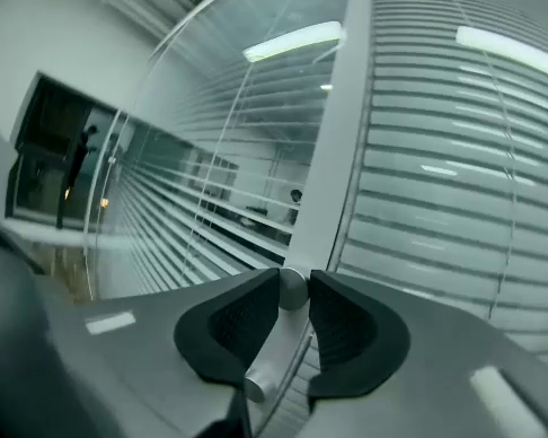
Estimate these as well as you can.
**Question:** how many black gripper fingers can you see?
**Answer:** There are two black gripper fingers.

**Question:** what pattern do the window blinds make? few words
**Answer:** parallel stripes from the slats

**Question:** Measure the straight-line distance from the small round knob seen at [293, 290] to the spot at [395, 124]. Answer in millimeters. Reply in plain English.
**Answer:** Straight line: 167 millimeters.

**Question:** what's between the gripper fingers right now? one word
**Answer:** Knob

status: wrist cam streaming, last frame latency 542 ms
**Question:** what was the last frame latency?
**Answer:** The last frame latency was 542 ms.

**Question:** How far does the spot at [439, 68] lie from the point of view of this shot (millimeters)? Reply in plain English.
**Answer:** Estimated at 83 millimeters.

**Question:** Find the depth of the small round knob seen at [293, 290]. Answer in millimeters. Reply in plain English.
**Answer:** That's 119 millimeters.

